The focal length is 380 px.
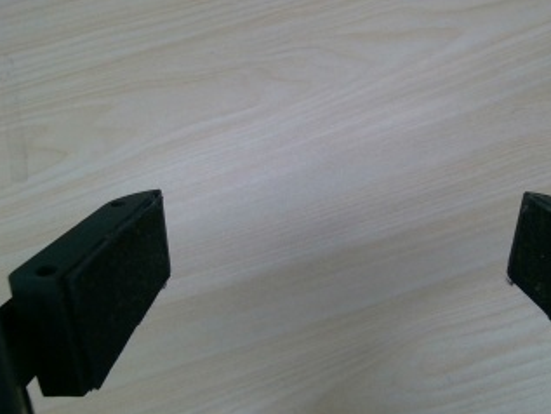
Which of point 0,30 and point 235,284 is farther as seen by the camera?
point 0,30

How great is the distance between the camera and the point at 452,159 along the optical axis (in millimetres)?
196

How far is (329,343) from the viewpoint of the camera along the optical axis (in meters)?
0.180

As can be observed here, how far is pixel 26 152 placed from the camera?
0.235m

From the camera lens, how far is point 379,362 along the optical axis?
6.86 inches

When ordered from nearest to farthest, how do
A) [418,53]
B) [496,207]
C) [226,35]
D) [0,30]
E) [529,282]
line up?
1. [529,282]
2. [496,207]
3. [418,53]
4. [226,35]
5. [0,30]

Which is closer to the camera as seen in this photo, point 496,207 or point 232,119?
point 496,207

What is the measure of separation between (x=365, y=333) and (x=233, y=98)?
14.9 cm

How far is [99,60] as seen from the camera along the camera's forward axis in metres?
0.247

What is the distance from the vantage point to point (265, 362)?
182 millimetres

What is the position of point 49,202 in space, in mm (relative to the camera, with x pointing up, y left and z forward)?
(2, 125, 223)

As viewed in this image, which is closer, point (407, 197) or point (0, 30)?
point (407, 197)

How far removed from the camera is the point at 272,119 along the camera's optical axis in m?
0.218

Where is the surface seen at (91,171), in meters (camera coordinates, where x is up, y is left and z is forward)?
(0.020, 0.104, 0.225)

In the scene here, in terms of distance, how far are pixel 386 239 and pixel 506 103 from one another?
0.344 ft

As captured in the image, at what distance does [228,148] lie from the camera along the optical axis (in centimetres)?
21.7

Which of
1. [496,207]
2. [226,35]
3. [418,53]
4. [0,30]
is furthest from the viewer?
[0,30]

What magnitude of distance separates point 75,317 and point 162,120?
17.8cm

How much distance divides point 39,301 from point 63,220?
0.174m

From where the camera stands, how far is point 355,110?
0.212m

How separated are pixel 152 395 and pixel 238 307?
0.057 m

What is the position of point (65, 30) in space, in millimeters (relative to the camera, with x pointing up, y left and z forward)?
(114, 135, 257)
